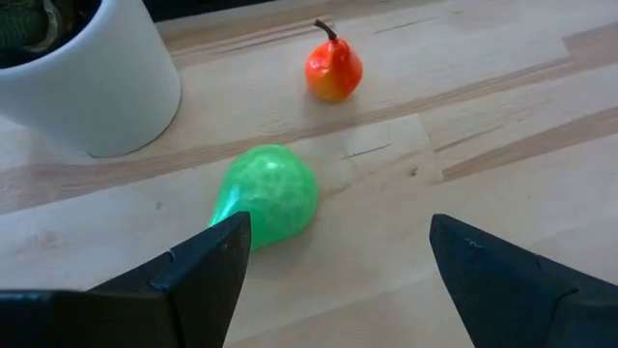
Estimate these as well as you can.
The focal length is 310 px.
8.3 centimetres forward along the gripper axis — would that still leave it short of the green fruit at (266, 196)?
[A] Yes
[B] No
[B] No
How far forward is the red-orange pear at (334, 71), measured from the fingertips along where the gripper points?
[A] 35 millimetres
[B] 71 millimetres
[B] 71 millimetres
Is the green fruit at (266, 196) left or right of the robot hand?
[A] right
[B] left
[B] left
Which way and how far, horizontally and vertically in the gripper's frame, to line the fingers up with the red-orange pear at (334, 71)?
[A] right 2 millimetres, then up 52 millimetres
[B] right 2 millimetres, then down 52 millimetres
[A] right 2 millimetres, then up 52 millimetres
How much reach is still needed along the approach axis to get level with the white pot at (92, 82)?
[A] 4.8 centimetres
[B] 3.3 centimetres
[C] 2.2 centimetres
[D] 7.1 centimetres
[C] 2.2 centimetres
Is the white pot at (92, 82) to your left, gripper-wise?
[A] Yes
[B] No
[A] Yes
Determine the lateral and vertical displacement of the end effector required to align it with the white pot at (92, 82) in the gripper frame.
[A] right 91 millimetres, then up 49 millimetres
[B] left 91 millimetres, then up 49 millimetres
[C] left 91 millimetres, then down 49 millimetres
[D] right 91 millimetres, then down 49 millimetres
[B] left 91 millimetres, then up 49 millimetres
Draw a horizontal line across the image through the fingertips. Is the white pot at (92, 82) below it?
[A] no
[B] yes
[A] no
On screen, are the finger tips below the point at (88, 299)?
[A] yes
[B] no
[B] no
